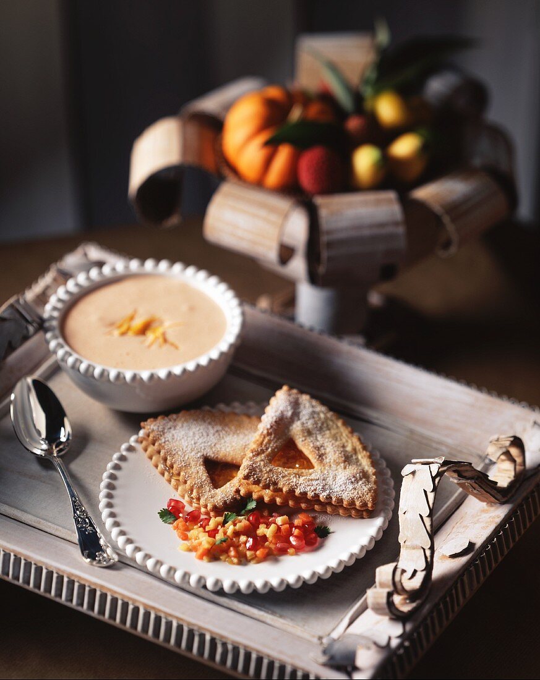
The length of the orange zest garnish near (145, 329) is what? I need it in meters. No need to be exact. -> 0.05 m.
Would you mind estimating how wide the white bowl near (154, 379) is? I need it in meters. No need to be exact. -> 0.14 m.
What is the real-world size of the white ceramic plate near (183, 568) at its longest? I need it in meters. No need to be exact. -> 0.18 m.
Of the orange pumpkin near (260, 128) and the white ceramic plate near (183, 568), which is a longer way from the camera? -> The orange pumpkin.
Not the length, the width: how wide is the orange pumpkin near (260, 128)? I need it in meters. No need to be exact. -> 0.09 m.
